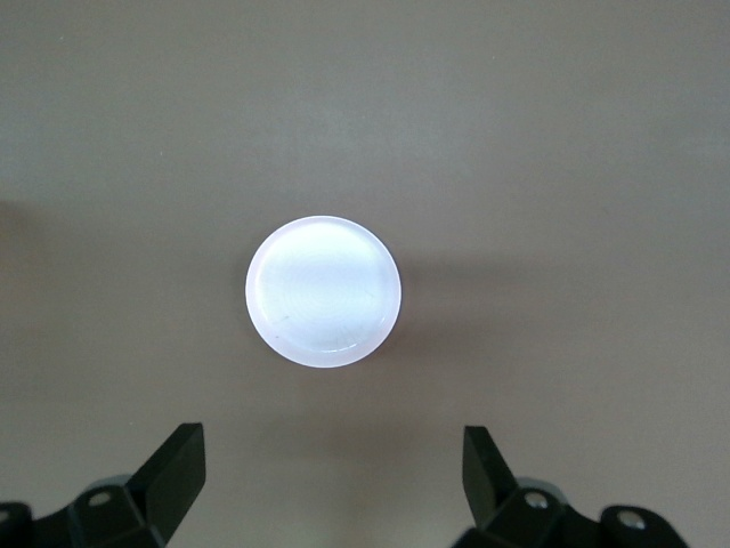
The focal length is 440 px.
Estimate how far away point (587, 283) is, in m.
0.54
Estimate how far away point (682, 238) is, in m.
0.53
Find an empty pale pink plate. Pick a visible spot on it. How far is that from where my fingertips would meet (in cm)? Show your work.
Where the fingertips would meet: pixel (338, 436), depth ≈ 16.4 cm
Empty pale pink plate: pixel (322, 291), depth ≈ 54.2 cm
Ahead = object depth - fingertip depth = 54.2 - 16.4 = 37.8 cm
Right of the fingertips ≈ -4.5 cm
Down from the fingertips ≈ -4.0 cm
Total distance = sqrt(ahead^2 + right^2 + down^2) = sqrt(37.8^2 + (-4.5)^2 + (-4.0)^2) = 38.3 cm
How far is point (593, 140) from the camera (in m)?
0.51
